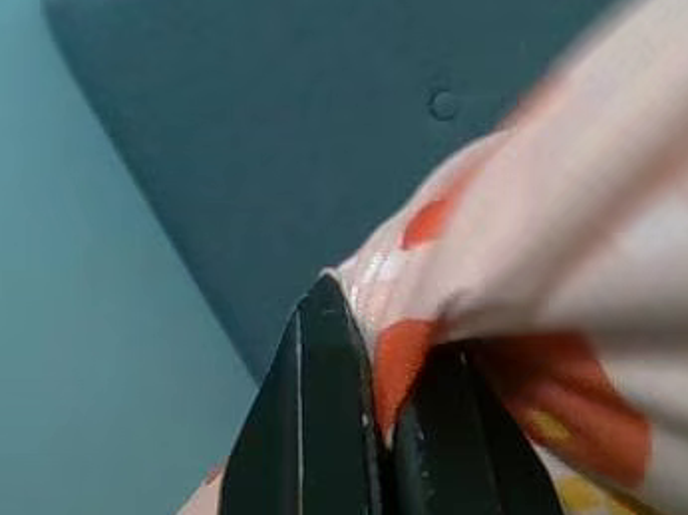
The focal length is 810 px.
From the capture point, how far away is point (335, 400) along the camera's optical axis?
0.080 metres

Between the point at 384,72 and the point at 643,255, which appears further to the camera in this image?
the point at 384,72

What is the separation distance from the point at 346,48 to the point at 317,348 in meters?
0.486

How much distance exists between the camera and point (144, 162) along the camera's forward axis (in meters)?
0.518

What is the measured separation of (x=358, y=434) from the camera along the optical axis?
0.077 meters

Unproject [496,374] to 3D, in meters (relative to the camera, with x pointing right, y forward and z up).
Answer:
(0.016, 0.088, -0.012)

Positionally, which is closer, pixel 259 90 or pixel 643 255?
pixel 643 255

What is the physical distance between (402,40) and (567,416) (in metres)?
0.504

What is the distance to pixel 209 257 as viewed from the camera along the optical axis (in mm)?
556

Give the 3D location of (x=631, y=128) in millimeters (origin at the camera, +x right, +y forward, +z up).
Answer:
(26, 75, 12)

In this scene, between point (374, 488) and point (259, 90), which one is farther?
point (259, 90)

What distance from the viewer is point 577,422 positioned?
0.276ft

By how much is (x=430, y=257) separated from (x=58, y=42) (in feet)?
1.496

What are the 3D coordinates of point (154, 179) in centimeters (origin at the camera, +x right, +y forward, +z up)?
(-12.6, 52.4, 5.1)

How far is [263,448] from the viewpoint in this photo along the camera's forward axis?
0.079 metres

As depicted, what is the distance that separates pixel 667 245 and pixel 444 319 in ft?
0.070

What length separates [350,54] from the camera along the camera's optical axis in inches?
21.57

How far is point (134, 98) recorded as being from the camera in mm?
502

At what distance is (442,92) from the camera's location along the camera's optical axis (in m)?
0.583
